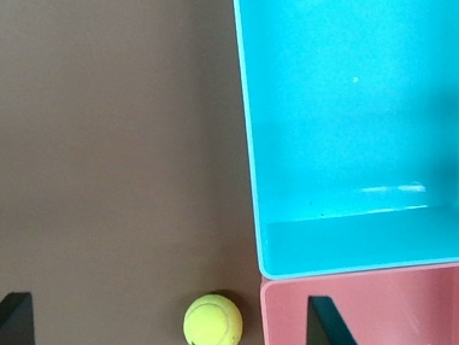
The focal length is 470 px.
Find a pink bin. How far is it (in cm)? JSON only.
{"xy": [447, 319], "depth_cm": 54.8}
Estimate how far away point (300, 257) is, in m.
0.452
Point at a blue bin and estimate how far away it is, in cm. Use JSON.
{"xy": [386, 3], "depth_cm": 46.9}
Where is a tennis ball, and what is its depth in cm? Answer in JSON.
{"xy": [211, 321], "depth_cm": 50.3}
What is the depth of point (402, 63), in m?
0.483
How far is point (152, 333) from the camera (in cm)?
56.1
